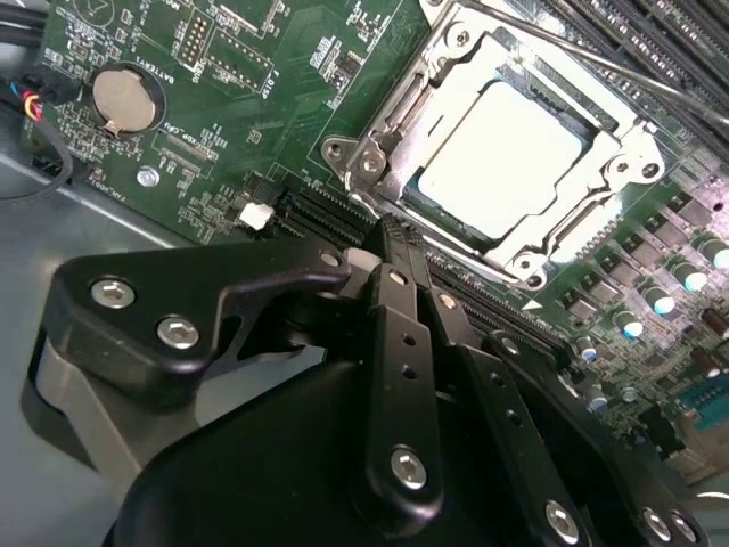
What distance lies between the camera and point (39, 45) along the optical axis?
0.152 meters

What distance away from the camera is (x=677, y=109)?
0.143m

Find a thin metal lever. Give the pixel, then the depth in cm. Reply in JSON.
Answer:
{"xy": [606, 62], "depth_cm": 13.7}

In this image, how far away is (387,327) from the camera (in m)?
0.092

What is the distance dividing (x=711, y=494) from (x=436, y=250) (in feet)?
0.527

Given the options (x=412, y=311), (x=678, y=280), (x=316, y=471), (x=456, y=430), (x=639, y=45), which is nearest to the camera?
(x=316, y=471)

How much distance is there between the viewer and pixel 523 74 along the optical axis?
137mm

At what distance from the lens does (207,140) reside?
157mm

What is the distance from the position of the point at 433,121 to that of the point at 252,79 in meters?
0.060

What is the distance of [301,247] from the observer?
10.8 centimetres

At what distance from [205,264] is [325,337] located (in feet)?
0.124

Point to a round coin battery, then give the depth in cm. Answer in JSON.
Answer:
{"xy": [120, 96], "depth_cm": 14.4}

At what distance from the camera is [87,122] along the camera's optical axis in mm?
155

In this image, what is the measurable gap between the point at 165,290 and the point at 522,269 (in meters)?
0.134

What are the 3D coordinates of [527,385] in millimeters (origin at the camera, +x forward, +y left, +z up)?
(106, -39, -27)

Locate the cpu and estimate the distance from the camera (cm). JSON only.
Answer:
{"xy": [498, 154], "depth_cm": 14.6}

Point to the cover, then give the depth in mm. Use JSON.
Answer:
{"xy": [581, 222], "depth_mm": 162}

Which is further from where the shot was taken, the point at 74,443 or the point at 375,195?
the point at 375,195

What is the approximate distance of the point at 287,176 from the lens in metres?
0.162

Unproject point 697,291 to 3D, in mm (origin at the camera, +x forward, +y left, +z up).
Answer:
(180, -135, -8)

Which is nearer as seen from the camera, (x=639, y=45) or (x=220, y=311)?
(x=220, y=311)
